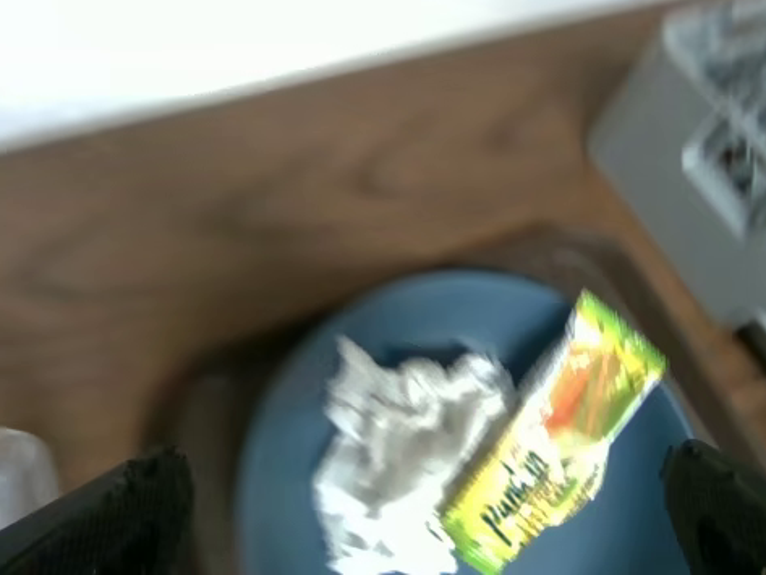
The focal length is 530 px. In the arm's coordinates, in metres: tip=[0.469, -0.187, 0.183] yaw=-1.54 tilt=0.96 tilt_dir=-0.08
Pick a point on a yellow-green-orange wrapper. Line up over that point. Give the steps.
Yellow-green-orange wrapper: at (535, 480)
Going straight down, the gripper lands at: (367, 528)
Gap right in the picture: about 0.077 m
Gap up in the picture: about 0.021 m
Picture right, in the arm's axes = (cos(yaw), sin(yaw)) = (cos(-1.54), sin(-1.54)) = (0.031, -1.000)
Picture up, in the arm's axes = (-sin(yaw), cos(yaw)) = (1.000, 0.031)
Move = gap right * picture right + gap up * picture up = 0.077 * (0.031, -1.000) + 0.021 * (1.000, 0.031) = (0.023, -0.076) m
New position = tip + move = (0.469, -0.187) + (0.023, -0.076) = (0.492, -0.263) m
Distance to move = sqrt(0.023^2 + (-0.076)^2) = 0.079 m
Already lined up (within 0.02 m)? 0.079 >= 0.02, so no
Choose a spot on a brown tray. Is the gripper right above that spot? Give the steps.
Brown tray: at (570, 259)
Going straight down, the gripper lands at: (367, 528)
Gap right in the picture: about 0.126 m
Gap up in the picture: about 0.164 m
Picture right, in the arm's axes = (cos(yaw), sin(yaw)) = (cos(-1.54), sin(-1.54)) = (0.031, -1.000)
Picture up, in the arm's axes = (-sin(yaw), cos(yaw)) = (1.000, 0.031)
Move = gap right * picture right + gap up * picture up = 0.126 * (0.031, -1.000) + 0.164 * (1.000, 0.031) = (0.168, -0.121) m
New position = tip + move = (0.469, -0.187) + (0.168, -0.121) = (0.637, -0.308) m
Distance to move = sqrt(0.168^2 + (-0.121)^2) = 0.207 m
Lined up (within 0.02 m)? 0.207 >= 0.02, so no
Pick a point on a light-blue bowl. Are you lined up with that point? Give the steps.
Light-blue bowl: at (441, 315)
Going straight down, the gripper lands at: (367, 528)
Gap right in the picture: about 0.032 m
Gap up in the picture: about 0.101 m
Picture right, in the arm's axes = (cos(yaw), sin(yaw)) = (cos(-1.54), sin(-1.54)) = (0.031, -1.000)
Picture up, in the arm's axes = (-sin(yaw), cos(yaw)) = (1.000, 0.031)
Move = gap right * picture right + gap up * picture up = 0.032 * (0.031, -1.000) + 0.101 * (1.000, 0.031) = (0.102, -0.029) m
New position = tip + move = (0.469, -0.187) + (0.102, -0.029) = (0.571, -0.216) m
Distance to move = sqrt(0.102^2 + (-0.029)^2) = 0.106 m
Lined up (within 0.02 m)? 0.106 >= 0.02, so no
